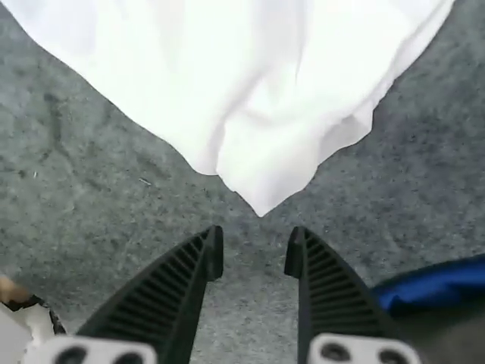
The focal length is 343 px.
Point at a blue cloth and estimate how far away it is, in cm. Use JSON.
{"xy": [432, 285], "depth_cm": 20.3}
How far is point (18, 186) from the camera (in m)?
0.202
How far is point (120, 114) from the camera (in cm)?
17.8
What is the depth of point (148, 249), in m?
0.217
